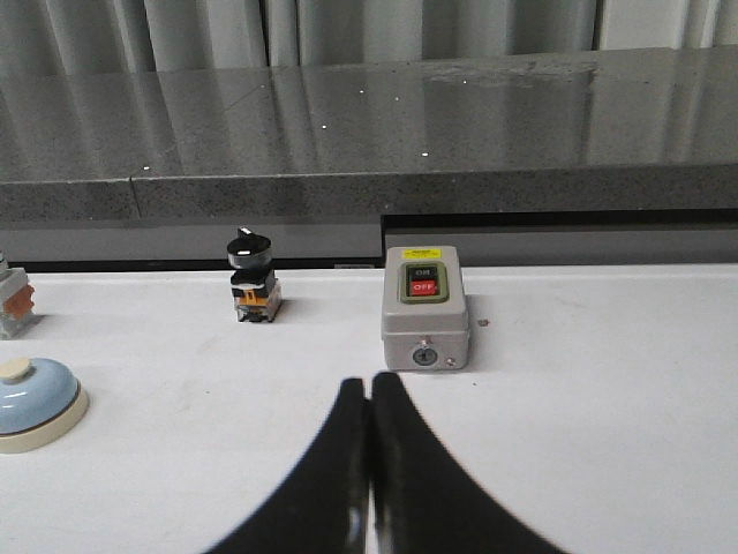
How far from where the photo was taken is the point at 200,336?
453 millimetres

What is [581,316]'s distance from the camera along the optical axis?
444mm

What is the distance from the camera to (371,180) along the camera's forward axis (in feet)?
1.597

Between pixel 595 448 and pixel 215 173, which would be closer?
pixel 595 448

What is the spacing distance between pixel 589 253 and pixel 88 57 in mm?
1030

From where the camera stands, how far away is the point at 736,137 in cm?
50.9

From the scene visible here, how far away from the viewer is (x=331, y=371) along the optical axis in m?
0.407

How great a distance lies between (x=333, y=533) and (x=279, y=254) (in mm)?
493

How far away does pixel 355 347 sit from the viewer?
42.8cm

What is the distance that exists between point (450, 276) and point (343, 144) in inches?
8.57

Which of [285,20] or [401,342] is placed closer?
[401,342]

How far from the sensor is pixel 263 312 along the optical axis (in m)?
0.459

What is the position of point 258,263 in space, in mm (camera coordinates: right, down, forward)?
(-83, 0, 443)

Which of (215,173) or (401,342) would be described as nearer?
(401,342)

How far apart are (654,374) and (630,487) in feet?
0.340

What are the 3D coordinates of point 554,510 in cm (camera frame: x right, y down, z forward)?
(9.7, 12.7, 29.4)

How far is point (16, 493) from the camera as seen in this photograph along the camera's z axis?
324 millimetres

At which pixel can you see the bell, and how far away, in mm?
(31, 402), 350 mm
